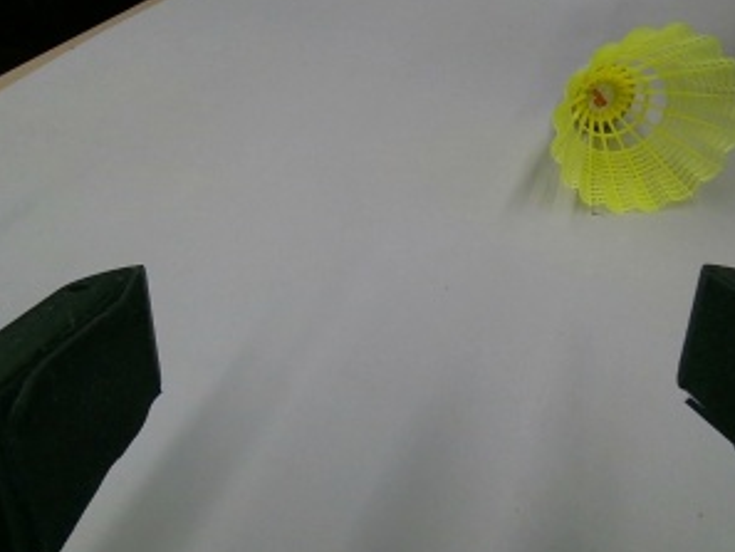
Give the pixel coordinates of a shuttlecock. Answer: (649, 120)
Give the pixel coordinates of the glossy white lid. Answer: not visible
